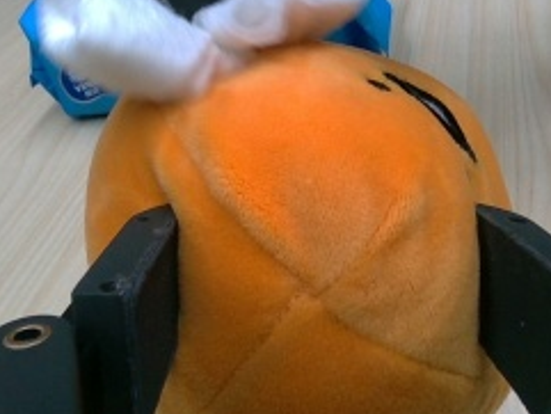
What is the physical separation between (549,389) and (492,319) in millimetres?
16

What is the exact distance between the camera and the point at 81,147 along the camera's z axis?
0.995ft

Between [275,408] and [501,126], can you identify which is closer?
[275,408]

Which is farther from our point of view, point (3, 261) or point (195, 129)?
point (3, 261)

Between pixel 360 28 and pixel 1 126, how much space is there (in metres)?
0.251

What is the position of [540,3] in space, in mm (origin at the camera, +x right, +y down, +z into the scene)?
(164, -126, 302)

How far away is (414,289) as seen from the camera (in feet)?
0.256

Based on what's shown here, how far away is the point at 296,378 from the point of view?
0.076 metres

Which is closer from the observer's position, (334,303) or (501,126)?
(334,303)

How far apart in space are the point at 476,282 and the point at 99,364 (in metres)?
0.062

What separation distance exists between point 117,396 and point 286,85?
0.054 meters

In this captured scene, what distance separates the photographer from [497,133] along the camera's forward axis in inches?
9.27

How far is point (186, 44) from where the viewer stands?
85mm

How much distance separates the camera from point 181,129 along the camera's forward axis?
3.24 inches

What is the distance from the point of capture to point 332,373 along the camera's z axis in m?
0.076

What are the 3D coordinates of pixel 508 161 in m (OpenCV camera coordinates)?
(0.106, -0.021, 0.223)

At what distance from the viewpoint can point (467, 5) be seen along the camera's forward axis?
318 millimetres

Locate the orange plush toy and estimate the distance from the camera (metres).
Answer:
(300, 264), 0.075 metres
